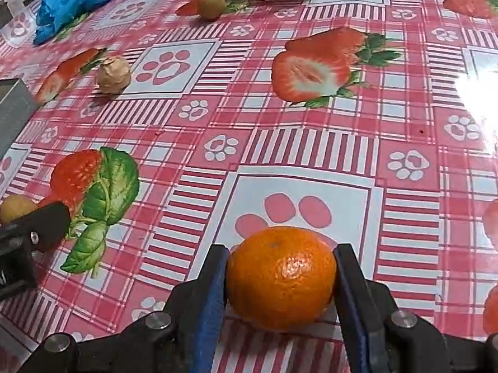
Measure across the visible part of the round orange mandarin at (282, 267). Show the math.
True size ≈ 3.4 cm
Opposite edges: (272, 331), (289, 226)
Size in the image = √((289 − 272)² + (331 − 226)²) = 106 px
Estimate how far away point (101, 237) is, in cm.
15.9
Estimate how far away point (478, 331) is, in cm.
10.3
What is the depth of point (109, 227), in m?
0.163
